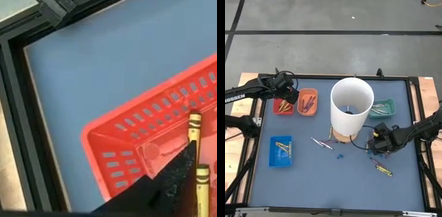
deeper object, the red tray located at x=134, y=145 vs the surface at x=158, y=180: the red tray located at x=134, y=145
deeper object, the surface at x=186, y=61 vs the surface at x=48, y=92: the surface at x=48, y=92
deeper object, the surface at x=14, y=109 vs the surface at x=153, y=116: the surface at x=14, y=109
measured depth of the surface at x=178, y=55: 258mm
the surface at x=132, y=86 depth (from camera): 270mm
